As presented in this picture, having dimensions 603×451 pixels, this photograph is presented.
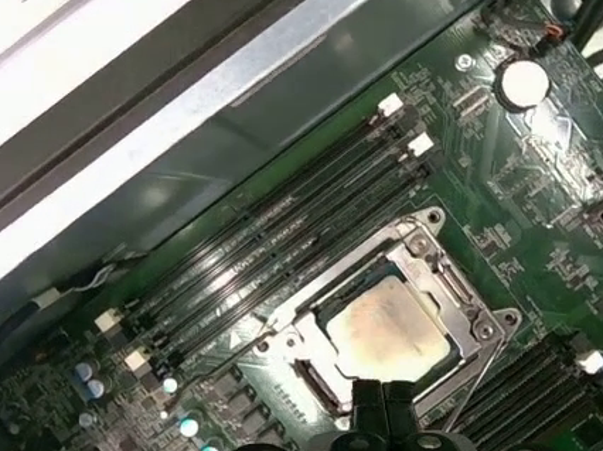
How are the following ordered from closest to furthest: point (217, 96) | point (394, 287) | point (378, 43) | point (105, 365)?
point (217, 96)
point (378, 43)
point (394, 287)
point (105, 365)

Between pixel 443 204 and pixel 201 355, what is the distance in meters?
0.125

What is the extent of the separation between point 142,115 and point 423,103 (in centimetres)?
16.6

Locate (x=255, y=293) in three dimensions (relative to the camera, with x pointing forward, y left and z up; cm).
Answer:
(25.0, 2.0, -2.9)

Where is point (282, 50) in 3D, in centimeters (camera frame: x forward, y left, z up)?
(9.8, 0.3, 3.1)

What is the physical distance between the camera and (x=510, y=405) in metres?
0.241

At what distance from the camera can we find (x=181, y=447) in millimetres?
258

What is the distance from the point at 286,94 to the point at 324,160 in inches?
3.11

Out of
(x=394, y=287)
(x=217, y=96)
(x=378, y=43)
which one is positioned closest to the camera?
(x=217, y=96)

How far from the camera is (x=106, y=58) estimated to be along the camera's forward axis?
0.277 metres

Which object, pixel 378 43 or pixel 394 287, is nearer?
pixel 378 43

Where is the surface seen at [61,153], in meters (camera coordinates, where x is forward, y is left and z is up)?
(0.101, 0.042, 0.013)

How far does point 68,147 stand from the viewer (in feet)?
0.332

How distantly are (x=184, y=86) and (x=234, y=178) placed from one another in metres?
0.136

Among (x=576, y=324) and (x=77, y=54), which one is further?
(x=77, y=54)

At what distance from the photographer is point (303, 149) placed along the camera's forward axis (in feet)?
0.804

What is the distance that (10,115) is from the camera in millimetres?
282

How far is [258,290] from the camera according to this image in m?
0.249

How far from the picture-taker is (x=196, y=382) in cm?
25.6

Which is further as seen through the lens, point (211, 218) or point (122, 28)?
point (122, 28)

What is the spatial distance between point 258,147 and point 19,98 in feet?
0.479

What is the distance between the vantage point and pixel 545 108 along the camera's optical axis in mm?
237
